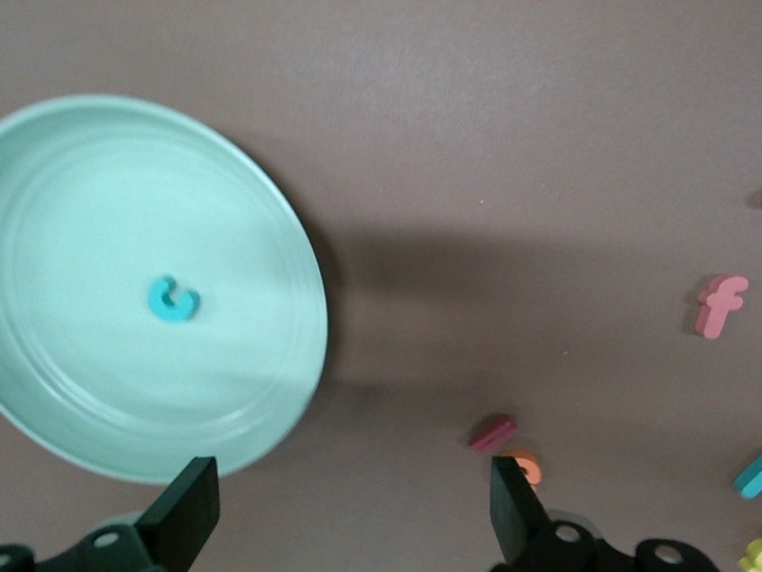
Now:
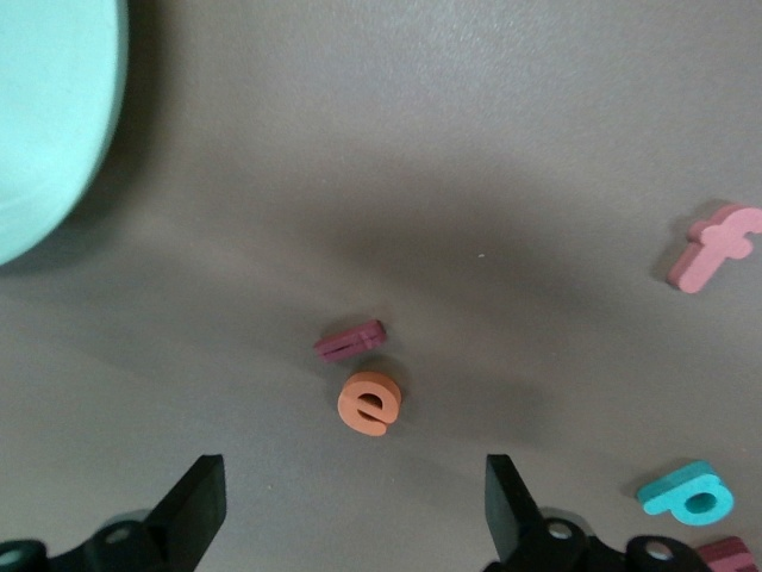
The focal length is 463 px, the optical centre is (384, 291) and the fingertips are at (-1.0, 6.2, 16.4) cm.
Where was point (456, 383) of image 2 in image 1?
[574, 441]
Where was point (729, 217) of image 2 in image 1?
[720, 285]
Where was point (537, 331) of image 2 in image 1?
[620, 388]
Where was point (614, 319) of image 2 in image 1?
[670, 367]
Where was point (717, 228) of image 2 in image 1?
[715, 295]
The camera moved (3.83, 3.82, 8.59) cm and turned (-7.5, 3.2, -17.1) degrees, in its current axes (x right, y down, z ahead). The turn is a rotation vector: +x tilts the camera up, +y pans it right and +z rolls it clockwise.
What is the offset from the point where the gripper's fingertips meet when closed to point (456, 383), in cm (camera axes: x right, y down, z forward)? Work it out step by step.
In image 1: (574, 441)
Lens distortion: small
Without the rotation = (574, 441) rotated by (7.5, -3.2, 17.1) degrees = (498, 417)
Parallax in x = 498 − 456 = 42 px
Pixels from centre = 498 − 384 = 114 px
Depth = (focal length × move right − pixels from centre × move ahead) ÷ parallax = (463 × 3.83 − 114 × 8.59) ÷ 42 = (1773.29 − 979.26) ÷ 42 = 794.03 ÷ 42 = 18.9 cm
Right of the camera = (x − centre x) × depth ÷ focal length = (456 − 384) × 18.9 ÷ 463 = 2.9 cm
Down from the camera = (y − centre y) × depth ÷ focal length = (383 − 291) × 18.9 ÷ 463 = 3.8 cm
From the fingertips = (right, down, depth) − fingertips = (2.9, 3.8, 18.9) − (-1.0, 6.2, 16.4) = (3.9, -2.4, 2.5) cm
Between the fingers? no
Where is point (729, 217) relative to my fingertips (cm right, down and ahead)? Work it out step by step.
In image 1: (720, 285)
Lens distortion: small
Without the rotation = (720, 285) rotated by (7.5, -3.2, 17.1) degrees = (678, 318)
Parallax in y = 318 − 217 = 101 px
Pixels from centre = 318 − 291 = 27 px
Depth = (focal length × move down − pixels from centre × move ahead) ÷ parallax = (463 × 3.82 − 27 × 8.59) ÷ 101 = (1768.66 − 231.93) ÷ 101 = 1536.73 ÷ 101 = 15.2 cm
Right of the camera ≈ 11.5 cm
Down from the camera ≈ -2.4 cm
From the fingertips = (right, down, depth) − fingertips = (11.5, -2.4, 15.2) − (-1.0, 6.2, 16.4) = (12.5, -8.6, -1.2) cm
Between the fingers? no
